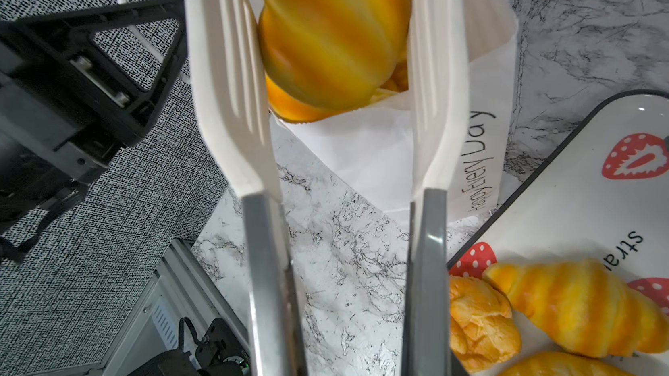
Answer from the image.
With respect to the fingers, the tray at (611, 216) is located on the right.
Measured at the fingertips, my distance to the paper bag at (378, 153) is 9.8 centimeters.
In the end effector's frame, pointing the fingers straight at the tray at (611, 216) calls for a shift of 25.3 centimeters right and 5.9 centimeters down.
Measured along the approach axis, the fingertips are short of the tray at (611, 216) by 18.0 centimeters.
